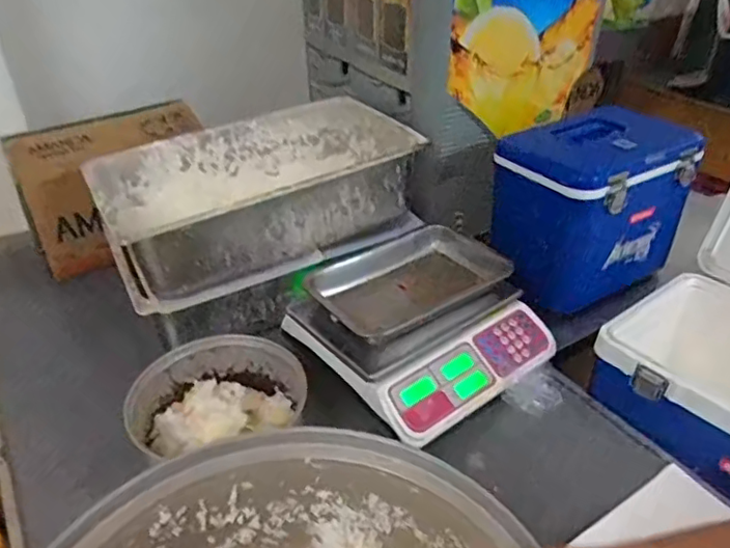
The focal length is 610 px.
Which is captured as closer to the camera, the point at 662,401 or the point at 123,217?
the point at 662,401

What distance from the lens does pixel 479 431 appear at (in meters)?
0.901

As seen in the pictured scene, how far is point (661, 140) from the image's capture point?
3.545 ft

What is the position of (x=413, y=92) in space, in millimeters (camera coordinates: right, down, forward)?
(91, -340, 1150)

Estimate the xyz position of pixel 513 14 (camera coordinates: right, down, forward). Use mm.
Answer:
(265, -463, 1093)

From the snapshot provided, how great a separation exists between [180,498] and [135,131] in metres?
0.859

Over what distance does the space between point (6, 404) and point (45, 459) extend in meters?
0.139

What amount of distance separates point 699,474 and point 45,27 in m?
1.889

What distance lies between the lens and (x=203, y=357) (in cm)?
91.6

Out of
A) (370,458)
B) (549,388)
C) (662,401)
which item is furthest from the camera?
(549,388)

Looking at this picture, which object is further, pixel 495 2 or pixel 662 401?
pixel 495 2

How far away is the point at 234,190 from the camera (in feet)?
3.995

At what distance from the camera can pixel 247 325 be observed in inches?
41.90

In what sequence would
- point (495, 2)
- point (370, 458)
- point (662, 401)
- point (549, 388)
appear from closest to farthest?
point (370, 458)
point (662, 401)
point (549, 388)
point (495, 2)

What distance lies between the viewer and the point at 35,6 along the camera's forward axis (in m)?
1.688

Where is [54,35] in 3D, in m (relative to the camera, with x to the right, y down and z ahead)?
(-0.880, -0.675, 1.736)

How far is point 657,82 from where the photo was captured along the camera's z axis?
2.107 m

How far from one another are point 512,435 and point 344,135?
69.2 centimetres

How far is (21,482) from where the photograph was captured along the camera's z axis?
2.760ft

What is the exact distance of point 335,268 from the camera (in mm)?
1047

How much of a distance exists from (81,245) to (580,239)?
3.175 feet

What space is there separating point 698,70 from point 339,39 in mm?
1378

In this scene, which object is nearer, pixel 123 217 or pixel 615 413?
pixel 615 413
